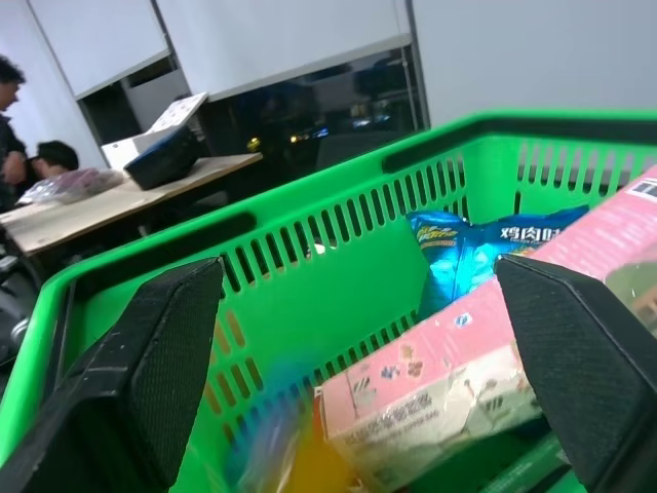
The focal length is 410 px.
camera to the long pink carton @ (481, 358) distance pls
It's roughly 0.187 m from the lens.

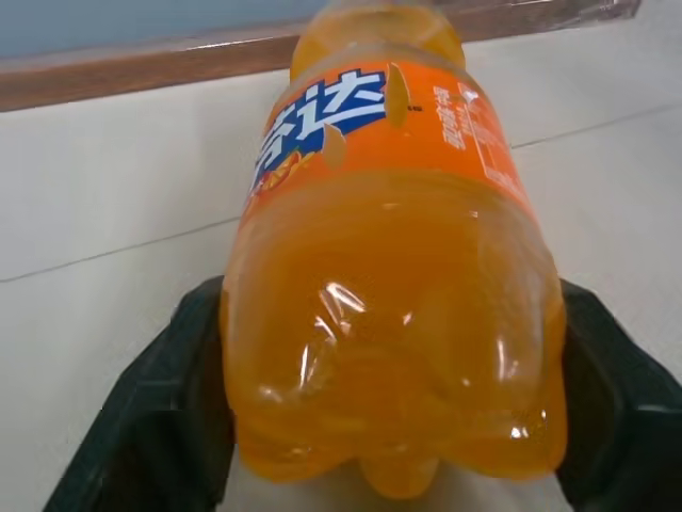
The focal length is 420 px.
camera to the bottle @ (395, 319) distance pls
It's roughly 0.061 m from the lens.

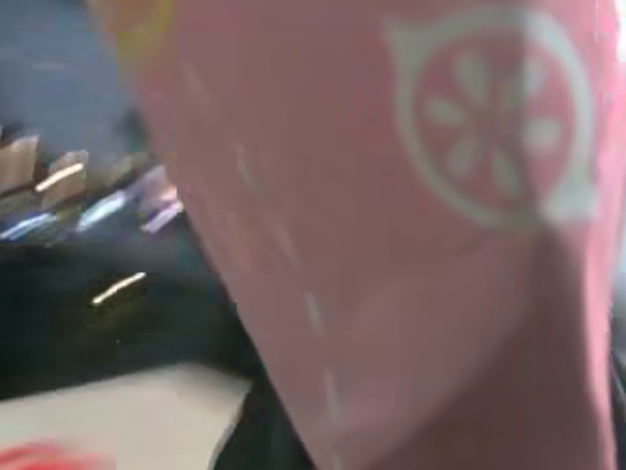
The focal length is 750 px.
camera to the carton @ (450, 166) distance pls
It's roughly 0.053 m from the lens.

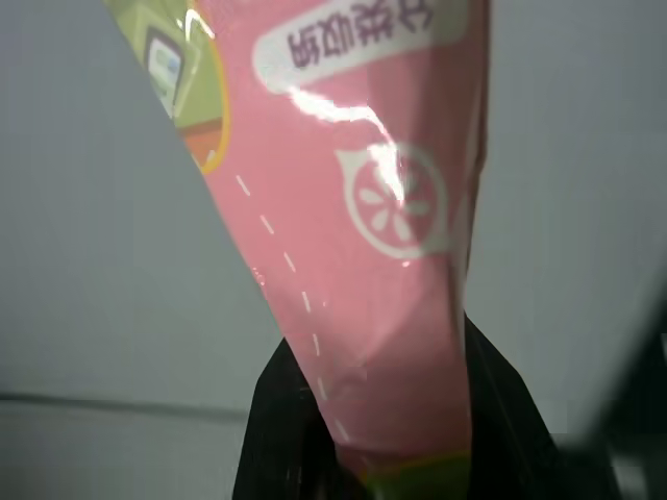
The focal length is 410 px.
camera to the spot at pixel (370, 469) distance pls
It's roughly 0.062 m from the lens.

